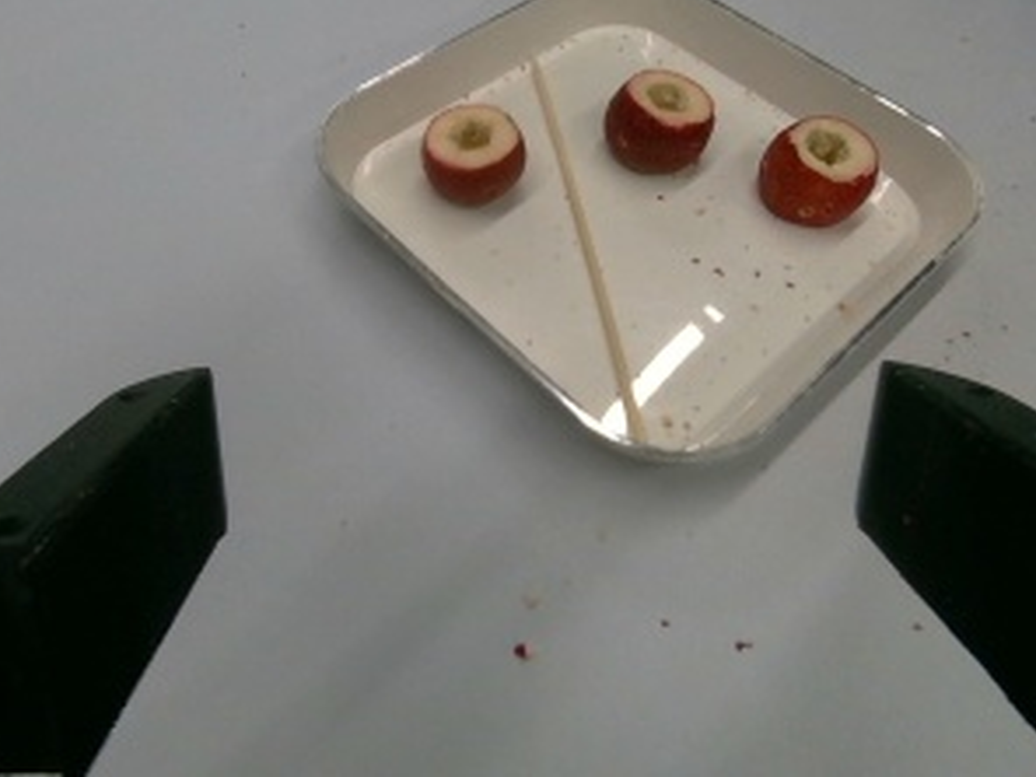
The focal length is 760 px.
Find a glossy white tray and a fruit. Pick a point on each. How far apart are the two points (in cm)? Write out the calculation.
Glossy white tray: pixel (747, 295), depth: about 20.8 cm
Fruit: pixel (820, 162), depth: about 21.0 cm
Offset in the image plane: about 4.3 cm
Depth offset = 21.0 - 20.8 = 0.2 cm
Distance = sqrt(offset in the image plane^2 + depth offset^2) = sqrt(4.3^2 + 0.2^2) = 4.3 cm
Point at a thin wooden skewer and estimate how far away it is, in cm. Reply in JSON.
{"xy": [537, 71], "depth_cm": 25.8}
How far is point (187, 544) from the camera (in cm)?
8.5
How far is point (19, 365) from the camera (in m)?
0.194
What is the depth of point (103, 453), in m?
0.071
